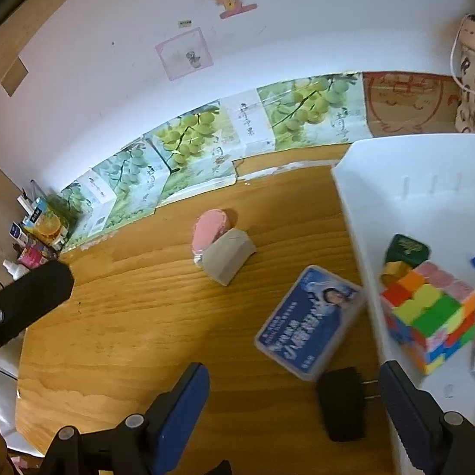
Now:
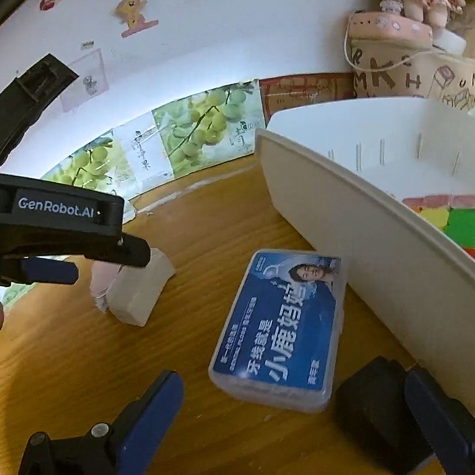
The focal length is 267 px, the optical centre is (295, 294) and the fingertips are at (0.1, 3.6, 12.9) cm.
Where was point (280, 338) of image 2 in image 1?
[299, 335]
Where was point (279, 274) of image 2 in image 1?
[315, 291]
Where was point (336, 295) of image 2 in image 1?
[343, 319]
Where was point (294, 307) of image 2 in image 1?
[315, 318]
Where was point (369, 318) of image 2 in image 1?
[369, 336]
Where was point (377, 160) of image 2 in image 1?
[452, 190]
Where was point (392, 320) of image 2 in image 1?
[375, 347]
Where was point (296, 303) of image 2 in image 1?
[317, 316]
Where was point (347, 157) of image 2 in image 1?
[422, 185]
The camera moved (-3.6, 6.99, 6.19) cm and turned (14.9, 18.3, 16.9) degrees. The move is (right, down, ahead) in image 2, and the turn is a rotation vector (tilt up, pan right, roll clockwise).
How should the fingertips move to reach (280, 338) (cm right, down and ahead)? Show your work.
Match in image 1: (299, 335)
Lens distortion: small
Corrected for the turn = (299, 335) rotated by (-14.9, -18.3, -16.9) degrees = (234, 424)
Disparity in y = 424 - 338 = 86 px
Pixels from centre = 424 - 294 = 130 px
Depth = (focal length * move down - pixels from centre * move ahead) / disparity = (267 * 6.99 - 130 * 6.19) / 86 = (1866.33 - 804.7) / 86 = 1061.63 / 86 = 12.3 cm
Right of the camera = (x - centre x) * depth / focal length = (280 - 295) * 12.3 / 267 = -0.7 cm
Down from the camera = (y - centre y) * depth / focal length = (338 - 294) * 12.3 / 267 = 2.0 cm
From the fingertips = (right, down, depth) - fingertips = (-0.7, 2.0, 12.3) - (0.1, 3.6, 12.9) = (-0.8, -1.6, -0.6) cm
Is that point where the fingertips would close? maybe
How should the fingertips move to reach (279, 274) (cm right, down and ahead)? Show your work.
Match in image 1: (315, 291)
Lens distortion: small
Corrected for the turn = (315, 291) rotated by (-14.9, -18.3, -16.9) degrees = (237, 369)
Disparity in y = 369 - 274 = 95 px
Pixels from centre = 369 - 294 = 75 px
Depth = (focal length * move down - pixels from centre * move ahead) / disparity = (267 * 6.99 - 75 * 6.19) / 95 = (1866.33 - 464.25) / 95 = 1402.08 / 95 = 14.8 cm
Right of the camera = (x - centre x) * depth / focal length = (279 - 295) * 14.8 / 267 = -0.9 cm
Down from the camera = (y - centre y) * depth / focal length = (274 - 294) * 14.8 / 267 = -1.1 cm
From the fingertips = (right, down, depth) - fingertips = (-0.9, -1.1, 14.8) - (0.1, 3.6, 12.9) = (-1.0, -4.7, 1.9) cm
Is that point where the fingertips would close? no
